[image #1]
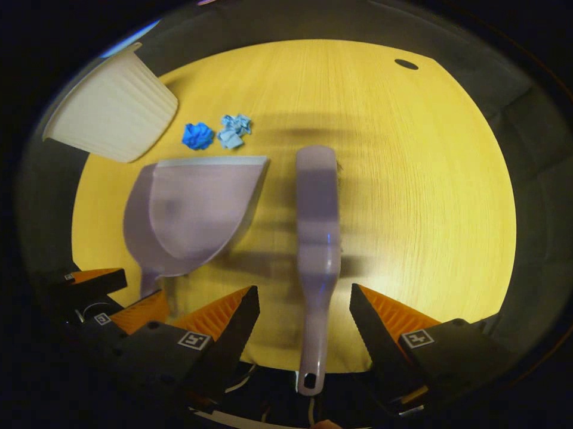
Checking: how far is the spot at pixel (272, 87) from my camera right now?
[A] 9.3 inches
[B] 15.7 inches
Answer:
A
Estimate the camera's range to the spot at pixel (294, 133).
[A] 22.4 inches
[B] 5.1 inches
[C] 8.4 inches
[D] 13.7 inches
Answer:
C
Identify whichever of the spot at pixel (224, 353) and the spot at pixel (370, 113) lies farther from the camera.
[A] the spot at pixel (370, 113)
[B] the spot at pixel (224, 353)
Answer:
A
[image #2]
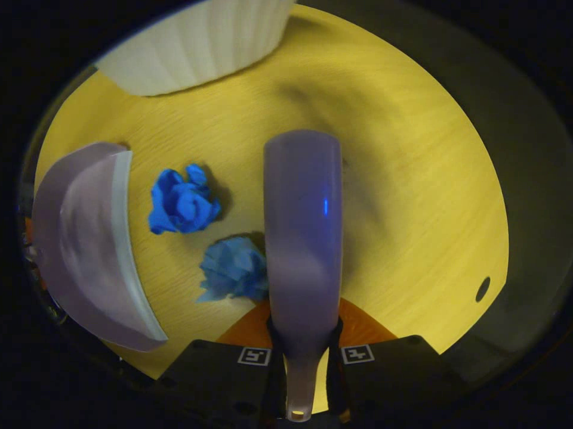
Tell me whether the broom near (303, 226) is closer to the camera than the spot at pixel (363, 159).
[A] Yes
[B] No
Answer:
A
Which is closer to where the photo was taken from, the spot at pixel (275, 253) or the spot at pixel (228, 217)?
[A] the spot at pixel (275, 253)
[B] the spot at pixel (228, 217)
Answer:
A
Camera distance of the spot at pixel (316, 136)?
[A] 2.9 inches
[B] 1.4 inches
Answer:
A
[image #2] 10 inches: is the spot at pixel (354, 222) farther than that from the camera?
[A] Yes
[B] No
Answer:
B
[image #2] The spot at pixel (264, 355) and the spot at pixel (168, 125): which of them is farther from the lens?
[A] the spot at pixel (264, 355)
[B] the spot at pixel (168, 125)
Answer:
B
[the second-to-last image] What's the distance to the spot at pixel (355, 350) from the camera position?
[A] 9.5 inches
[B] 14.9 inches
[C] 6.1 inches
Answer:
C
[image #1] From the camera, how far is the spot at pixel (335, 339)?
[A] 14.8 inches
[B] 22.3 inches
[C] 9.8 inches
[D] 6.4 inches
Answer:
D
